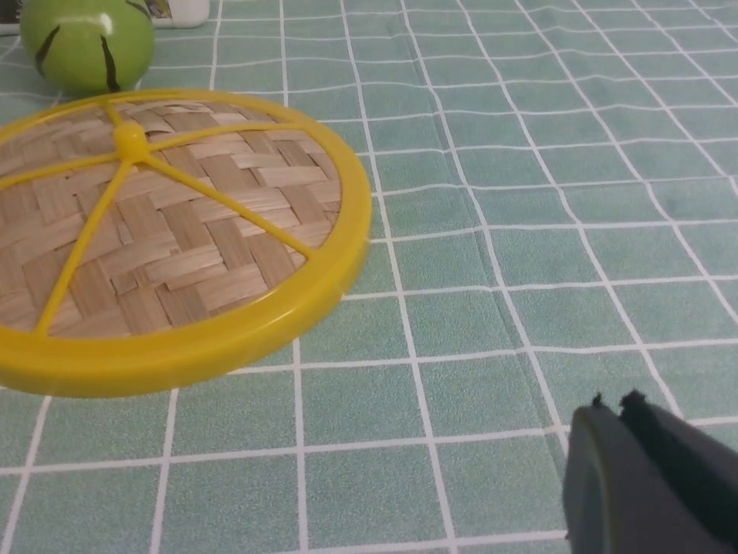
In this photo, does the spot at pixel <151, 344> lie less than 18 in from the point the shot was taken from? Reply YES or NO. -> YES
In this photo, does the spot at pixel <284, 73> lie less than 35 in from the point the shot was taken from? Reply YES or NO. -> YES
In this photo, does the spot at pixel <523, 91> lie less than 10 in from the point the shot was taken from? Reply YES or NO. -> NO
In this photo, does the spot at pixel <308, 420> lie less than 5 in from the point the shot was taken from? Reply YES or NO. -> NO
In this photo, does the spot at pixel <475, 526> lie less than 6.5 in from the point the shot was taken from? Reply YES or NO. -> NO
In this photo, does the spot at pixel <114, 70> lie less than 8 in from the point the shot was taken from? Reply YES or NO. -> NO
